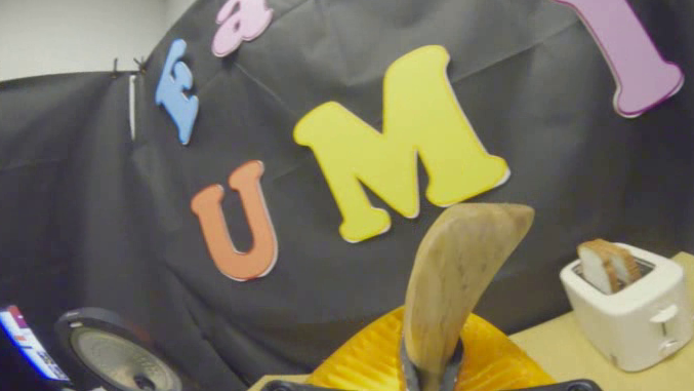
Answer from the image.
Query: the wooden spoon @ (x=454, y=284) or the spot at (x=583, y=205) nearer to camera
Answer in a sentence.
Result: The wooden spoon @ (x=454, y=284) is closer.
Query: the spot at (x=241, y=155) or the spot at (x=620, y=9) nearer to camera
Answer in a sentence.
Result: The spot at (x=620, y=9) is closer.
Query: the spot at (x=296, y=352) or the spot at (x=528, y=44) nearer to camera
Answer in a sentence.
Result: The spot at (x=528, y=44) is closer.
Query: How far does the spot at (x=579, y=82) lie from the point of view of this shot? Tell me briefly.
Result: Maybe 39.9 cm.
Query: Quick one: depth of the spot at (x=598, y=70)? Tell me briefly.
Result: 37.7 cm from the camera.
